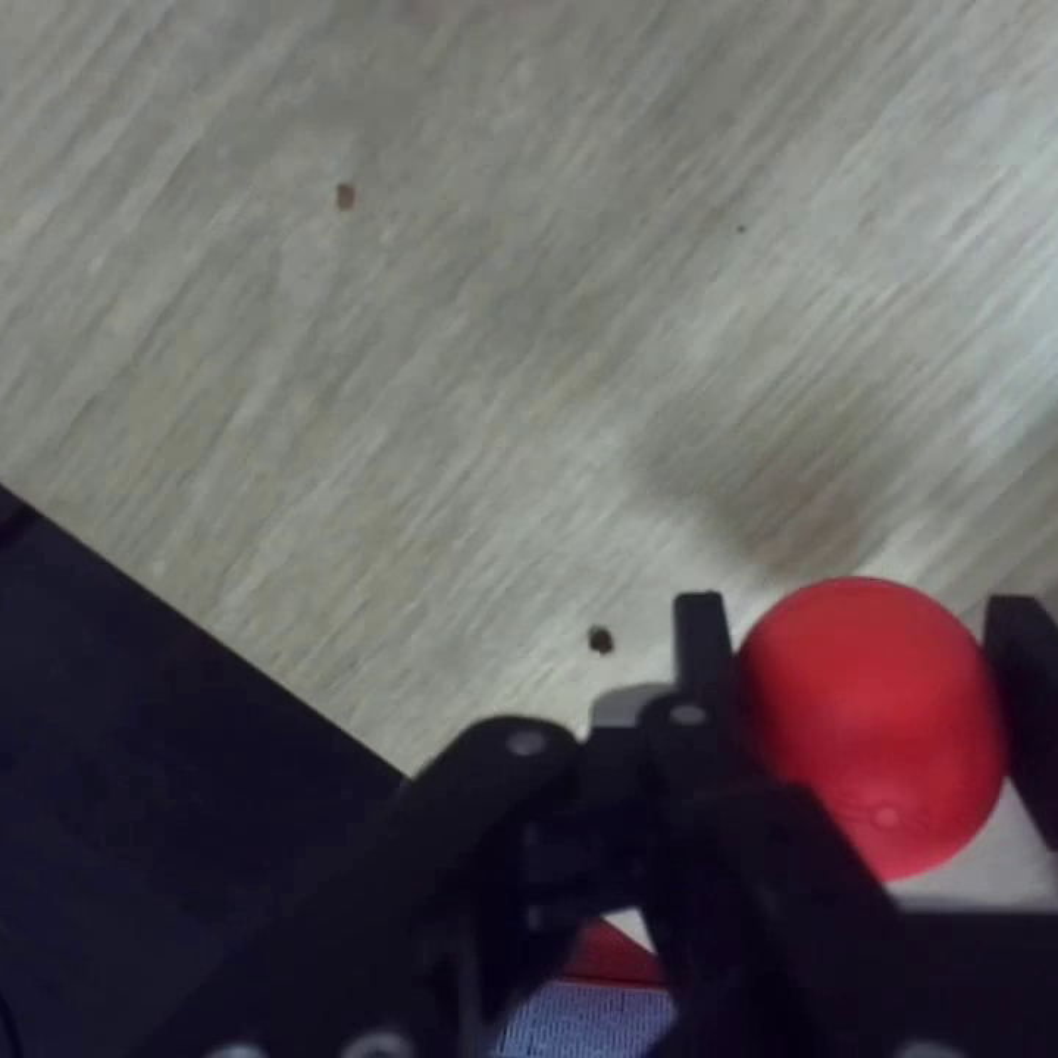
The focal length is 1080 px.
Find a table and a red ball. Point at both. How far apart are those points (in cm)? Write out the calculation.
Table: at (434, 369), depth ~ 18.4 cm
Red ball: at (876, 720), depth ~ 14.0 cm
Gap in the image plane ~ 8.5 cm
Depth gap = 18.4 - 14.0 = 4.4 cm
Straight-line distance = sqrt(gap in the image plane**2 + depth gap**2) = sqrt(8.5**2 + 4.4**2) = 9.6 cm
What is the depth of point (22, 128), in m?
0.173
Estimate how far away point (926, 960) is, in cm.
8.0
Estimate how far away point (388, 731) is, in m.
0.207
